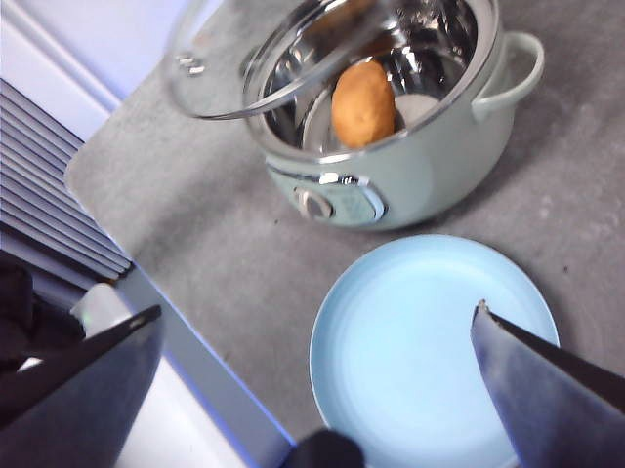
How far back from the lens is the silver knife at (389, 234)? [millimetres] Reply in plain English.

I can't see the silver knife here.

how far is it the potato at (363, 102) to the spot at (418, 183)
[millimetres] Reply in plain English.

96 mm

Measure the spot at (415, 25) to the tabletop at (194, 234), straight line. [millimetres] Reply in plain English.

I get 355 mm.

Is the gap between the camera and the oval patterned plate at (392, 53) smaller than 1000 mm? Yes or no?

I'd need a view that shows the oval patterned plate, and this one doesn't.

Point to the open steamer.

(411, 156)

